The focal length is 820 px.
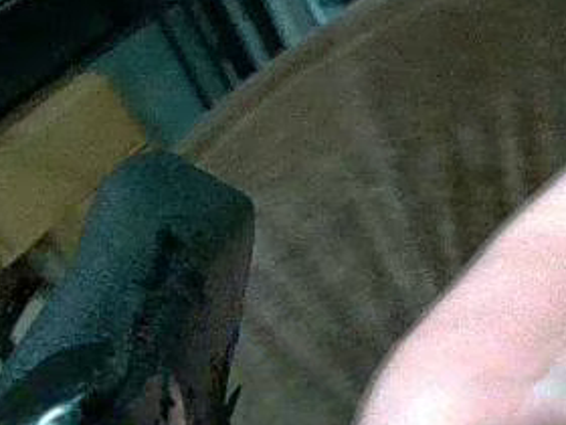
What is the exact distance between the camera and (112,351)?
0.066 m

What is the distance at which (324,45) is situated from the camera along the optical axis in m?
0.637

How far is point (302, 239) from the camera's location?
0.603m

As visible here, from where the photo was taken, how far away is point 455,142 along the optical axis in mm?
559

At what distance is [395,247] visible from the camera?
1.940 feet

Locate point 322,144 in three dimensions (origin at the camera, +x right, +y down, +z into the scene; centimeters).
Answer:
(3.0, -5.0, 60.4)

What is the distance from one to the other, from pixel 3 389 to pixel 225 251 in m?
0.023

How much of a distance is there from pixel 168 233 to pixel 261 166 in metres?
0.536

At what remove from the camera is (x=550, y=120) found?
20.37 inches

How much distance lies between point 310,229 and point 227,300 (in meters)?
0.516

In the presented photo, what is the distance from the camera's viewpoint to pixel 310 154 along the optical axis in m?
0.606

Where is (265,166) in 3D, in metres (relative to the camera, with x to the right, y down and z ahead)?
(-0.011, -0.034, 0.613)

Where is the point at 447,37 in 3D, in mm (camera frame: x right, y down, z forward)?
(117, -123, 564)

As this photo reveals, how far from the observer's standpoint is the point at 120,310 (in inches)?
2.74

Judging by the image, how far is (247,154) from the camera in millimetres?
619

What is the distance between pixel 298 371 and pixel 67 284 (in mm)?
543
